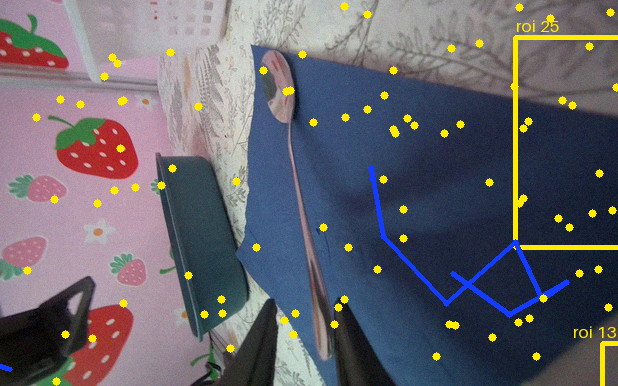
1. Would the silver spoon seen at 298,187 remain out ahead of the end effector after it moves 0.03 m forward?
Yes.
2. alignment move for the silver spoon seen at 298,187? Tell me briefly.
Go 0.003 m to the left and 0.026 m up.
